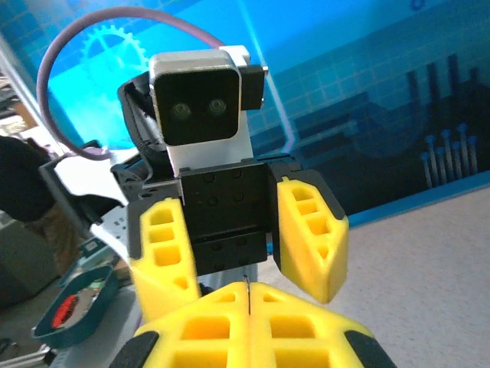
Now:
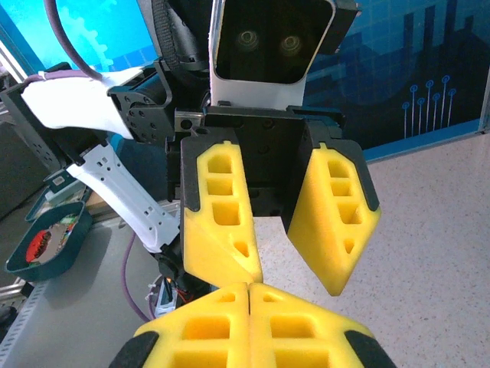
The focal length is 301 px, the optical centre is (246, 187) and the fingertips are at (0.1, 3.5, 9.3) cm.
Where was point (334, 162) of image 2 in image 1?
[298, 189]
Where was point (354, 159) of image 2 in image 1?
[315, 183]
